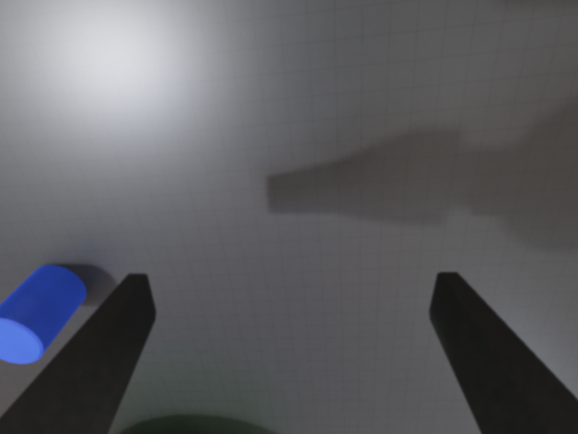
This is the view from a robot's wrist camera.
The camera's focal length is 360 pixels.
In the comparison between the cylinder @ (32, 315) and point (237, 24), the closer to the camera is point (237, 24).
The real-world distance between the cylinder @ (32, 315) and point (31, 200) is approximately 5.1cm.
Between point (423, 119) and point (328, 423), the more distant from the lens is point (328, 423).
Of point (72, 210) and point (266, 365), the more remote from the camera is point (266, 365).
The camera depth at point (31, 200) is 15.9cm.
The vector from point (354, 306) to point (72, 210) has a length of 14.2cm.
The camera sees point (354, 306) at a depth of 18.3cm.
